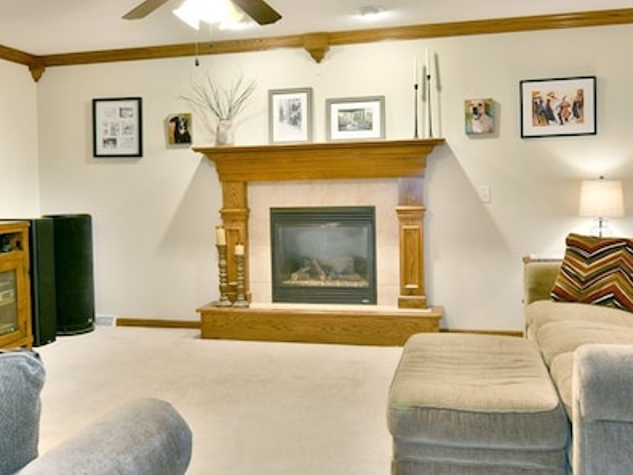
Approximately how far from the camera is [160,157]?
16.7 feet

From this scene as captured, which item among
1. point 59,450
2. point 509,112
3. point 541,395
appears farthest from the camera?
point 509,112

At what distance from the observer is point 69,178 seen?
5.30 meters

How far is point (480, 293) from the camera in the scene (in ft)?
15.2

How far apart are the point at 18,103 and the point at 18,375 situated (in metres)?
4.73

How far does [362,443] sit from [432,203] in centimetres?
232

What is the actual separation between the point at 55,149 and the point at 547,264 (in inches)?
165

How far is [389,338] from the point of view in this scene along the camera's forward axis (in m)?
4.43

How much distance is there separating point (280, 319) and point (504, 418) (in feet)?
8.73

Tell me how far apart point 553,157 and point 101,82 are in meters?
3.78

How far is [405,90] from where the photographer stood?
4.60 metres

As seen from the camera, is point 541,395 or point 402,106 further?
point 402,106

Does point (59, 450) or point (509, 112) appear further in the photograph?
point (509, 112)

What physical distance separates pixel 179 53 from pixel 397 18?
6.08ft

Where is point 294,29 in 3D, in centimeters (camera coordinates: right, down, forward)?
(-17, -160, 452)

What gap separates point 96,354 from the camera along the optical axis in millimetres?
4345

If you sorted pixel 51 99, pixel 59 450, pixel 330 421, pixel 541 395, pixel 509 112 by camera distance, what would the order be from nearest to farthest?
1. pixel 59 450
2. pixel 541 395
3. pixel 330 421
4. pixel 509 112
5. pixel 51 99

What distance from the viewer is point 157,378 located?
12.3 feet

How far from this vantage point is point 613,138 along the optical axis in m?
4.33

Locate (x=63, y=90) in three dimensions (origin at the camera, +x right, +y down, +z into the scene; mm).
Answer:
(-2246, -1305, 5230)

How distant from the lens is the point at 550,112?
173 inches

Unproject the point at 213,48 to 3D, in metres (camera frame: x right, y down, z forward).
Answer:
(-0.85, -1.56, 4.88)
